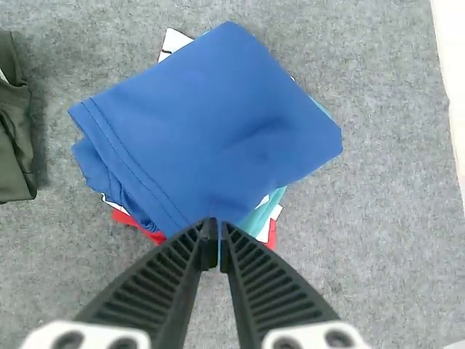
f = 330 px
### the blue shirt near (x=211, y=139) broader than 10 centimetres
Yes.

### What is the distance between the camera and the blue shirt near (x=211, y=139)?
Approximately 24.7 centimetres.

